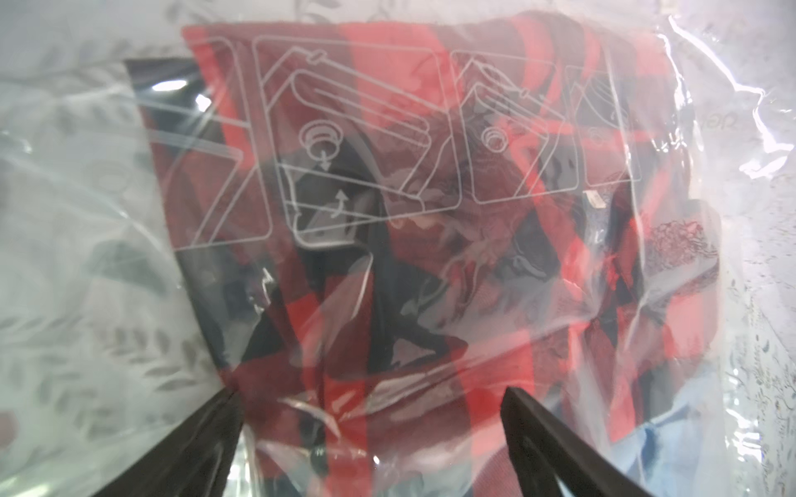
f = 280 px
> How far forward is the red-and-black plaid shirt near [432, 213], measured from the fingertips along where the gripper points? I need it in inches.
1.7 inches.
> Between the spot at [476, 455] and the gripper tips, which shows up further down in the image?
The spot at [476, 455].
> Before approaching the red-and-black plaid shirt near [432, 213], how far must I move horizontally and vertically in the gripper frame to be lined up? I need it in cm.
Right: 2.2 centimetres, up: 4.8 centimetres.
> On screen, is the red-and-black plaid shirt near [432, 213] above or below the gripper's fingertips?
Above.
